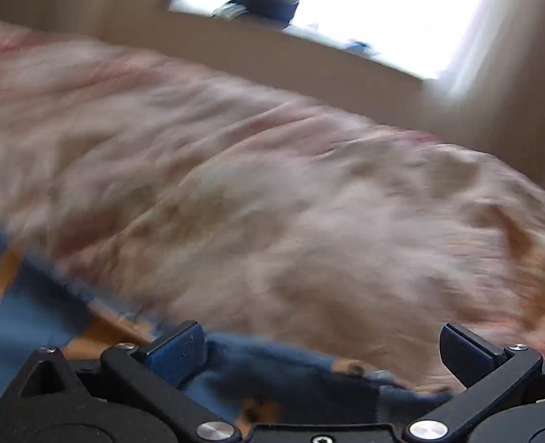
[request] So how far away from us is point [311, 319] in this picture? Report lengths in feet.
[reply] 0.5
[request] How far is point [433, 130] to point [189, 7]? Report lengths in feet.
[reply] 4.0
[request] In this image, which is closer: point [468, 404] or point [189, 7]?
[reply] point [468, 404]
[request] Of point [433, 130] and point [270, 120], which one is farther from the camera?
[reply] point [433, 130]
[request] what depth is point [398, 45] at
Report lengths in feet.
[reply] 5.3
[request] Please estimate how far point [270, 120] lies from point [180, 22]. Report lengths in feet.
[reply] 4.8
